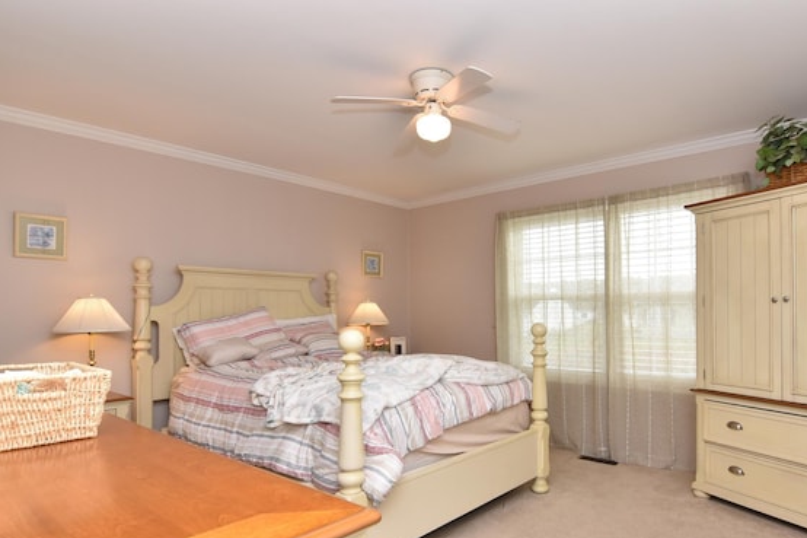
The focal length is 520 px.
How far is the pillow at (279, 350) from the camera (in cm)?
373.2
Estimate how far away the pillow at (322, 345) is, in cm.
393.6
